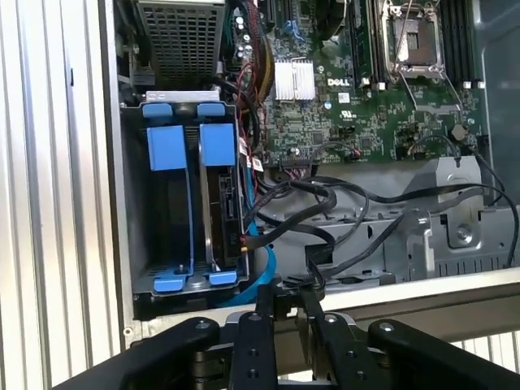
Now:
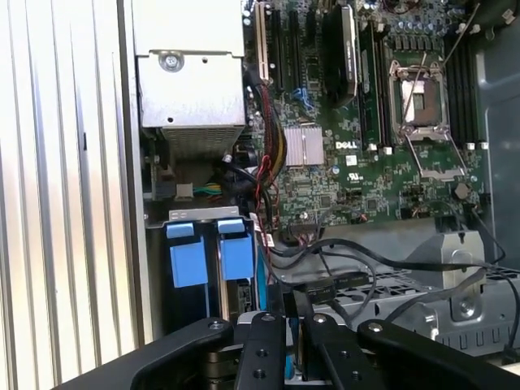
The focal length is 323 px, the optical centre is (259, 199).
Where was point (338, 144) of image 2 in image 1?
[330, 81]
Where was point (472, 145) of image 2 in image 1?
[468, 83]
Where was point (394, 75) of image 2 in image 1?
[387, 14]
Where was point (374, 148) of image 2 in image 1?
[367, 82]
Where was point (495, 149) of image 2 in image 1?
[492, 90]
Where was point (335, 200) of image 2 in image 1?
[327, 137]
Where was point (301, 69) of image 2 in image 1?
[292, 4]
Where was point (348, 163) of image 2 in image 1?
[340, 101]
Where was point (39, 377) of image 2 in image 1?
[24, 310]
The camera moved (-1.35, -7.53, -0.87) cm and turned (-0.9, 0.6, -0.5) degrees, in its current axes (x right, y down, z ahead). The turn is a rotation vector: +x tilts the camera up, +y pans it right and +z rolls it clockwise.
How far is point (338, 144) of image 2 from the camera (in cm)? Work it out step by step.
Same point in image 1: (330, 81)
Lens distortion: small
With the camera's turn undone = (330, 81) rotated by (0.9, -0.6, 0.5) degrees = (328, 76)
Disparity in y = 76 - 144 = -68 px
Pixels from centre = 76 - 199 = -123 px
Depth = (focal length × move down - pixels from centre × move ahead) / disparity = (323 × (-7.53) - (-123) × (-0.87)) / (-68) = (-2432.19 - 107.01) / (-68) = -2539.2 / (-68) = 37.3 cm
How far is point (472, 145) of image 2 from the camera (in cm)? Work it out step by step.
Same point in image 1: (468, 83)
Lens distortion: small
With the camera's turn undone = (468, 83) rotated by (0.9, -0.6, 0.5) degrees = (465, 80)
Disparity in y = 80 - 145 = -65 px
Pixels from centre = 80 - 199 = -119 px
Depth = (focal length × move down - pixels from centre × move ahead) / disparity = (323 × (-7.53) - (-119) × (-0.87)) / (-65) = (-2432.19 - 103.53) / (-65) = -2535.72 / (-65) = 39.0 cm
